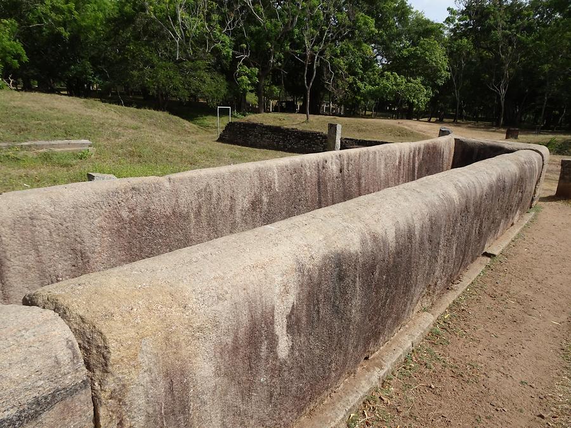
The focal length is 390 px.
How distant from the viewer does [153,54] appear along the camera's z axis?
912 inches

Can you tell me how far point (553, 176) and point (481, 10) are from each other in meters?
23.1

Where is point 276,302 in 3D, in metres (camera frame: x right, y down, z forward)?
(-0.04, 0.38, 1.69)

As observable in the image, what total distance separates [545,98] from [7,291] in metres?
30.3

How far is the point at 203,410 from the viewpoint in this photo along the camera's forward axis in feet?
4.81

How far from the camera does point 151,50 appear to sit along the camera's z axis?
23641 mm

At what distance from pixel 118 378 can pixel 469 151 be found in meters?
7.64

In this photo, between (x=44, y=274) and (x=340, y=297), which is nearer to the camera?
(x=340, y=297)

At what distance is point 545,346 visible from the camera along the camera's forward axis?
3.21 metres

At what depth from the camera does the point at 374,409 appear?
2.35 metres

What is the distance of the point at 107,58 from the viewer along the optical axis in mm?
25781

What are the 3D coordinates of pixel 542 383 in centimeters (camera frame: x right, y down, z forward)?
(182, 120, 279)

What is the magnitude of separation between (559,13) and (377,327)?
3342cm

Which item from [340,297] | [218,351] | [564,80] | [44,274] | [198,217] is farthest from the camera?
[564,80]

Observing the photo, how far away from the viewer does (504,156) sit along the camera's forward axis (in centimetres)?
541

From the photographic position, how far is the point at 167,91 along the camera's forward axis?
23391mm

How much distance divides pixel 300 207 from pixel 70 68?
28.7m

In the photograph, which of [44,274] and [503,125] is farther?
[503,125]

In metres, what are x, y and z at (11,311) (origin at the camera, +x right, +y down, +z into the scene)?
(-0.82, 0.29, 1.18)

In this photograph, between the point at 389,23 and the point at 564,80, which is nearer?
the point at 564,80

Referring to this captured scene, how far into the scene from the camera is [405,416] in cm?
236

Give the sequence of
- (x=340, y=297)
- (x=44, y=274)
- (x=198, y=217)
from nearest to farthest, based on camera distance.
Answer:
(x=340, y=297) → (x=44, y=274) → (x=198, y=217)

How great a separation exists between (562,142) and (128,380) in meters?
18.9
